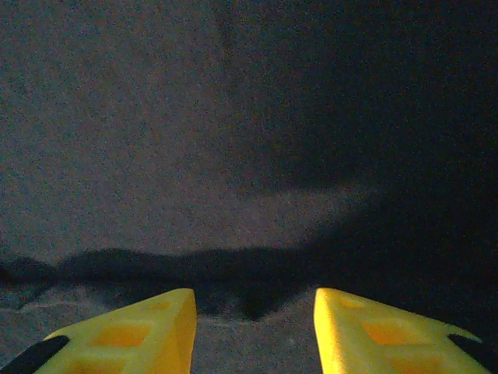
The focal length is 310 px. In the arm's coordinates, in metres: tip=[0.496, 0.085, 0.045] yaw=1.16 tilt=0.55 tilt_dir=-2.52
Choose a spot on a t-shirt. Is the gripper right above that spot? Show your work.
T-shirt: at (156, 117)
Going straight down, the gripper lands at: (291, 265)
Gap right in the picture: about -0.066 m
Gap up in the picture: about 0.059 m
Picture right, in the arm's axes = (cos(yaw), sin(yaw)) = (cos(1.16), sin(1.16)) = (0.399, 0.917)
Picture up, in the arm's axes = (-sin(yaw), cos(yaw)) = (-0.917, 0.399)
Move = gap right * picture right + gap up * picture up = -0.066 * (0.399, 0.917) + 0.059 * (-0.917, 0.399) = (-0.080, -0.037) m
Goal = tip + move = (0.496, 0.085) + (-0.080, -0.037) = (0.416, 0.048) m
Length of the move = sqrt((-0.080)^2 + (-0.037)^2) = 0.088 m
Lined up (within 0.02 m)? 0.088 >= 0.02, so no
